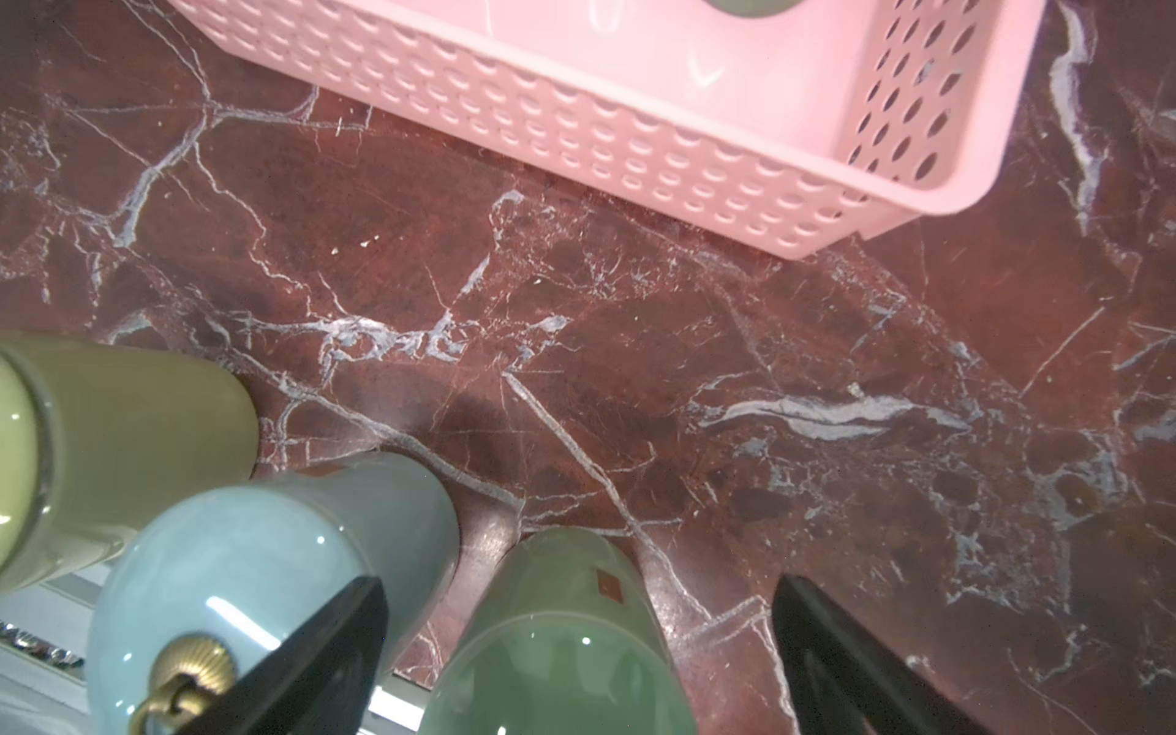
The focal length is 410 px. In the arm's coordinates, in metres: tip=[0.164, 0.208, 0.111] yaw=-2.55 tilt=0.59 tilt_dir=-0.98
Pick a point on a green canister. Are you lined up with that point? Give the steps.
Green canister: at (559, 662)
Going straight down, the gripper lands at: (579, 504)
Gap right in the picture ≈ -0.006 m
Gap up in the picture ≈ -0.023 m
Picture right, in the arm's axes = (cos(yaw), sin(yaw)) = (cos(-2.55), sin(-2.55)) = (-0.830, -0.558)
Picture up, in the arm's axes = (-sin(yaw), cos(yaw)) = (0.558, -0.830)
Move = gap right * picture right + gap up * picture up = -0.006 * (-0.830, -0.558) + (-0.023) * (0.558, -0.830) = (-0.008, 0.022) m
Target = tip + move = (0.164, 0.208) + (-0.008, 0.022) = (0.156, 0.230) m
Distance to move = sqrt((-0.008)^2 + 0.022^2) = 0.023 m
Lined up (within 0.02 m)? 0.023 >= 0.02, so no
